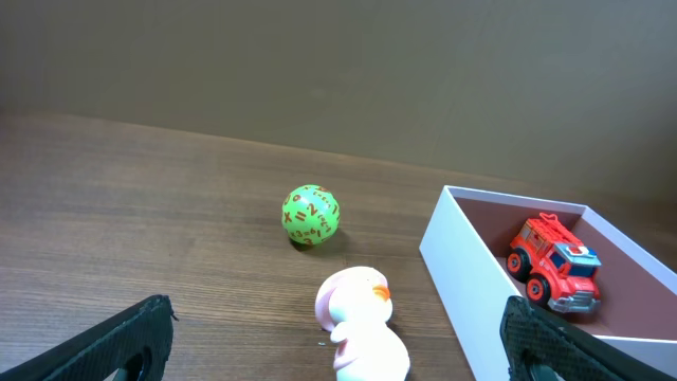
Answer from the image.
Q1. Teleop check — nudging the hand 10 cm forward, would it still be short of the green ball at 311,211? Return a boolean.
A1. true

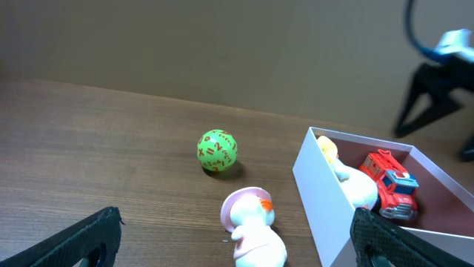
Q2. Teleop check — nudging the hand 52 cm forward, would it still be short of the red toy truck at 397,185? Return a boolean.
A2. false

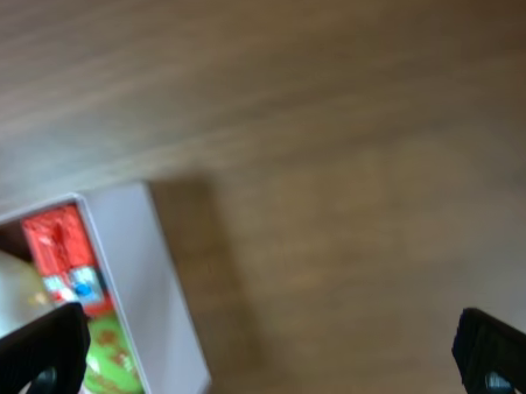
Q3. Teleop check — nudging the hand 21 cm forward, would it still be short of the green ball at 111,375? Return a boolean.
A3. false

